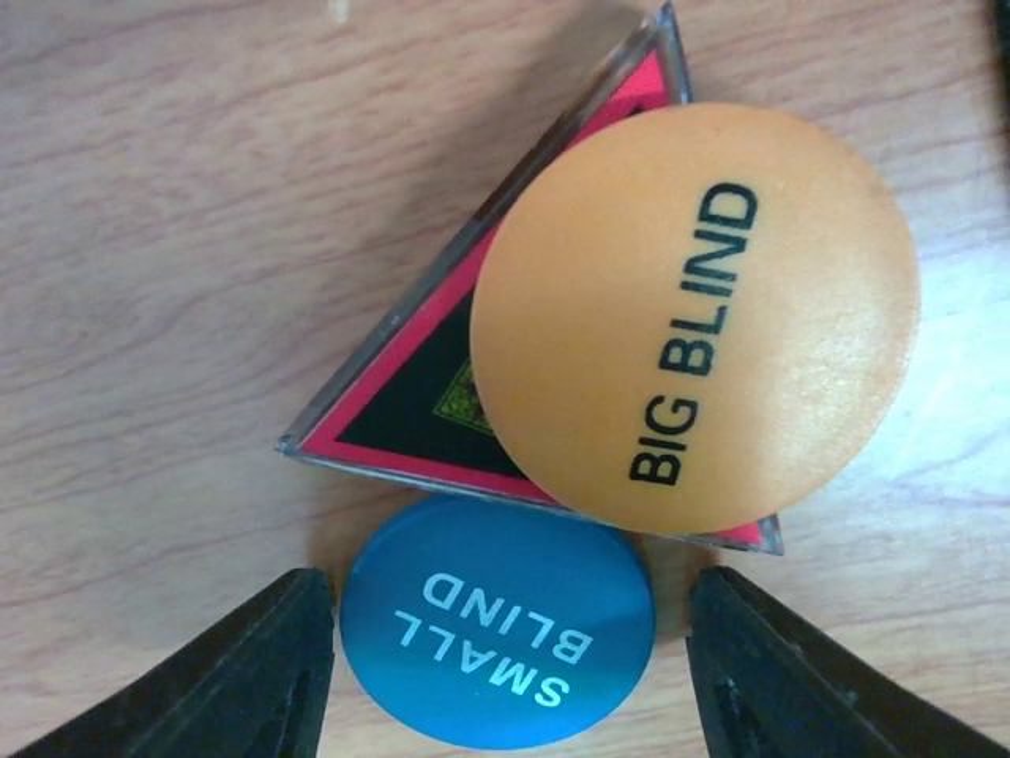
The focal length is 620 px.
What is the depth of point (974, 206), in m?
0.074
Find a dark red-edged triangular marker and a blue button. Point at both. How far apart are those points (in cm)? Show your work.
Dark red-edged triangular marker: pixel (398, 417), depth: about 7.5 cm
Blue button: pixel (499, 622), depth: about 9.1 cm
Offset across the image: about 3.4 cm
Depth offset = 9.1 - 7.5 = 1.6 cm
Distance = sqrt(offset across the image^2 + depth offset^2) = sqrt(3.4^2 + 1.6^2) = 3.8 cm
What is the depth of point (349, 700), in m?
0.105
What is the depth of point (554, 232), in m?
0.064
